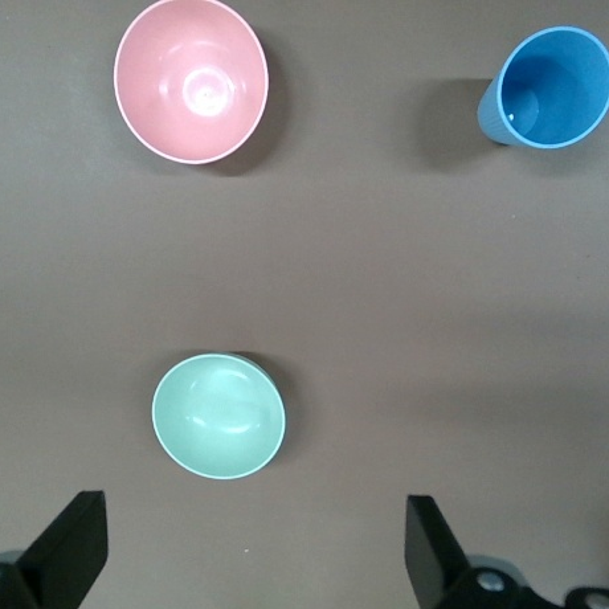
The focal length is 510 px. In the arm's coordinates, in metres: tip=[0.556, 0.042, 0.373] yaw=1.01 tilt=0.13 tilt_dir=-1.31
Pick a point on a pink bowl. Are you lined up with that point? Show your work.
Pink bowl: pixel (189, 62)
Spot straight below the gripper: (311, 301)
Gap right in the picture ≈ -0.111 m
Gap up in the picture ≈ 0.229 m
Picture right, in the arm's axes = (cos(yaw), sin(yaw)) = (cos(1.01), sin(1.01)) = (0.532, 0.847)
Picture up, in the arm's axes = (-sin(yaw), cos(yaw)) = (-0.847, 0.532)
Move = gap right × picture right + gap up × picture up = -0.111 × (0.532, 0.847) + 0.229 × (-0.847, 0.532) = (-0.253, 0.028) m
New position = tip + move = (0.556, 0.042) + (-0.253, 0.028) = (0.303, 0.070) m
Length of the move = √((-0.253)² + 0.028²) = 0.255 m
Lined up (within 0.02 m)? 0.255 ≥ 0.02, so no
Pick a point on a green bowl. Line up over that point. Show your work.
Green bowl: pixel (219, 413)
Spot straight below the gripper: (311, 301)
Gap right in the picture ≈ -0.102 m
Gap up in the picture ≈ -0.124 m
Picture right, in the arm's axes = (cos(yaw), sin(yaw)) = (cos(1.01), sin(1.01)) = (0.532, 0.847)
Picture up, in the arm's axes = (-sin(yaw), cos(yaw)) = (-0.847, 0.532)
Move = gap right × picture right + gap up × picture up = -0.102 × (0.532, 0.847) + (-0.124) × (-0.847, 0.532) = (0.051, -0.152) m
New position = tip + move = (0.556, 0.042) + (0.051, -0.152) = (0.607, -0.110) m
Length of the move = √(0.051² + (-0.152)²) = 0.160 m
Lined up to begin with (within 0.02 m)? 0.160 ≥ 0.02, so no
